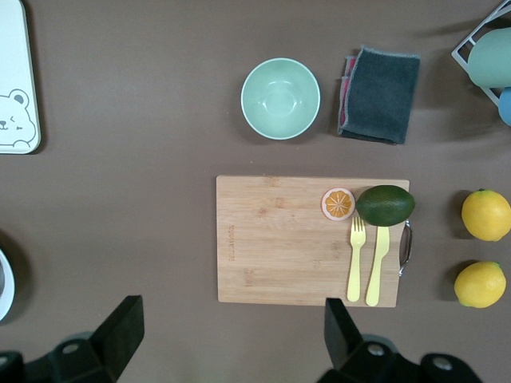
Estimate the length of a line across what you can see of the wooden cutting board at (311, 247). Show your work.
Actual size ≈ 24.1 cm
Edges: (310, 305), (313, 178)
Size in pixels = √((313 − 310)² + (305 − 178)²) = 127 px
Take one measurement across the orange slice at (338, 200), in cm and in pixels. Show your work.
Actual size ≈ 5.8 cm
Edges: (338, 187), (338, 220)
Size in pixels = 220 − 187 = 33 px
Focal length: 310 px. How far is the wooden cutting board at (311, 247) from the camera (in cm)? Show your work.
Distance = focal length × actual size ÷ size in pixels = 310 × 24.1 ÷ 127 = 58.8 cm
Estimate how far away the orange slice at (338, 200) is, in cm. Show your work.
Distance = focal length × actual size ÷ size in pixels = 310 × 5.8 ÷ 33 = 54.5 cm
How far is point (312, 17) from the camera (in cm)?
49.8
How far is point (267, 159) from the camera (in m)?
0.54
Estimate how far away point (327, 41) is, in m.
0.50
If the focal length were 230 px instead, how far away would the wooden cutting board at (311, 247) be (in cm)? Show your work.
Distance = focal length × actual size ÷ size in pixels = 230 × 24.1 ÷ 127 = 43.6 cm
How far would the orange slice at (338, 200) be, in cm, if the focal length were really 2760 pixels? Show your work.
Distance = focal length × actual size ÷ size in pixels = 2760 × 5.8 ÷ 33 = 485.1 cm
